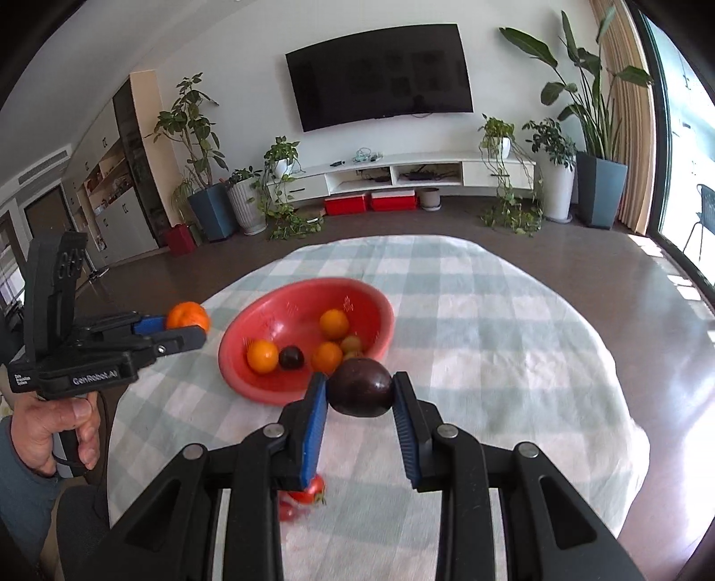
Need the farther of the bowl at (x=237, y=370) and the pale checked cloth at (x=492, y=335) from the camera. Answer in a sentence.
That's the pale checked cloth.
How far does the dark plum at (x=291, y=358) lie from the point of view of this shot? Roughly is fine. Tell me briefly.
Close to 31 centimetres.
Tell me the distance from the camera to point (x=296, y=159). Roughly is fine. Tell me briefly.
Roughly 200 centimetres.
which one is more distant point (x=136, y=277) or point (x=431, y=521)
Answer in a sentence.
Point (x=136, y=277) is more distant.
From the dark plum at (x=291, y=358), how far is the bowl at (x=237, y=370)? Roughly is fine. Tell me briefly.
approx 7 centimetres
